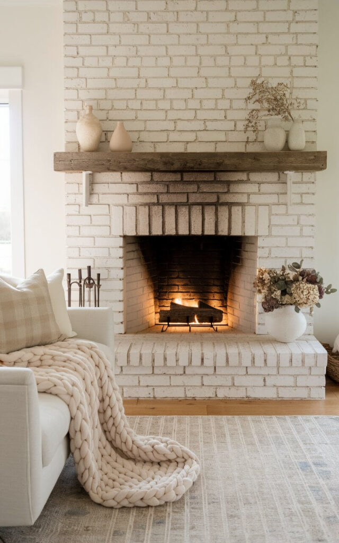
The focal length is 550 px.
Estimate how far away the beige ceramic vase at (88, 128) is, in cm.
367.0
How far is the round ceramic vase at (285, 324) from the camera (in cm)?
365.4
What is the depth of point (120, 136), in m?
3.674
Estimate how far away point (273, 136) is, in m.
3.676
